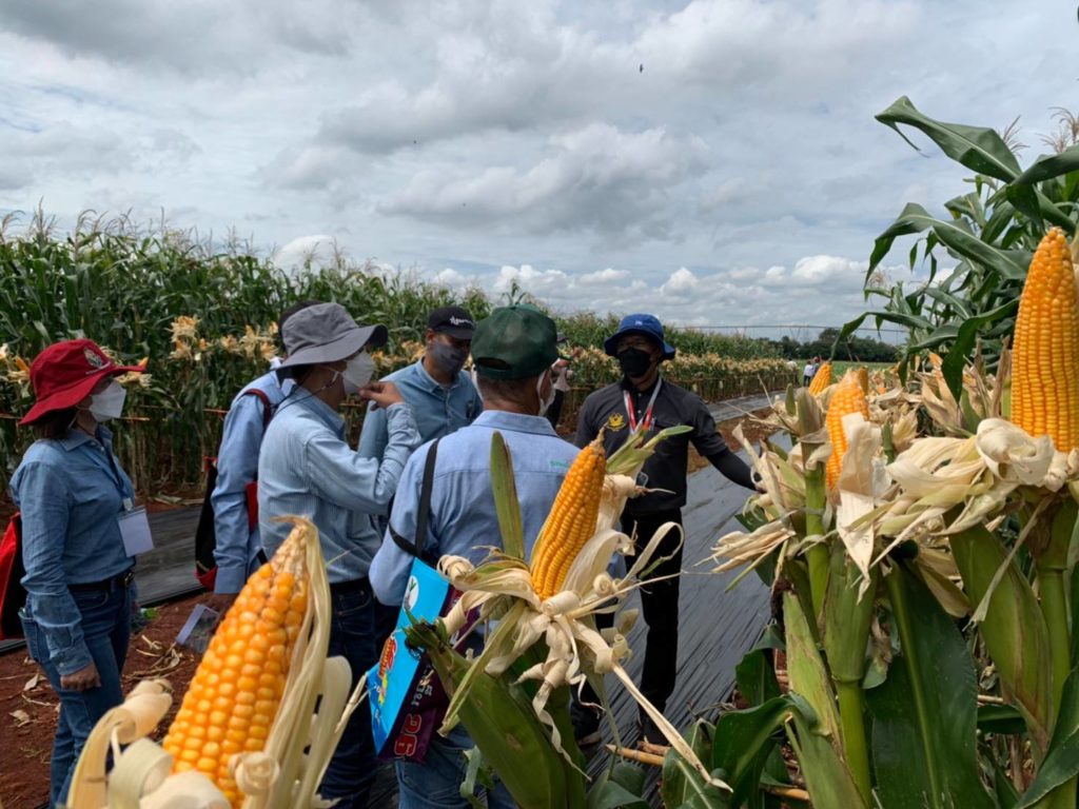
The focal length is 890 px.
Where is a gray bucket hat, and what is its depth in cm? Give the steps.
Location: (326, 335)
Edges: (281, 340), (386, 329)
Size in the image = √((386 - 281)² + (340 - 329)²) = 106 px
Physical size ≈ 30.0 cm
Depth = focal length · physical size / size in the image = 890 · 30.0 / 106 = 251.9 cm
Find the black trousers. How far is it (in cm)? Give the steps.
Location: (656, 605)
Edges: (656, 707), (659, 512)
Size in the image = √((659 - 656)² + (707 - 512)²) = 195 px
Physical size ≈ 73.7 cm
Depth = focal length · physical size / size in the image = 890 · 73.7 / 195 = 336.4 cm
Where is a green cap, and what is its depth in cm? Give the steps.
Location: (514, 343)
Edges: (473, 355), (556, 331)
Size in the image = √((556 - 473)² + (355 - 331)²) = 86 px
Physical size ≈ 19.8 cm
Depth = focal length · physical size / size in the image = 890 · 19.8 / 86 = 204.9 cm
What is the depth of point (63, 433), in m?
2.468
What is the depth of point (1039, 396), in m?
1.340
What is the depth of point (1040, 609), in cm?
136.5
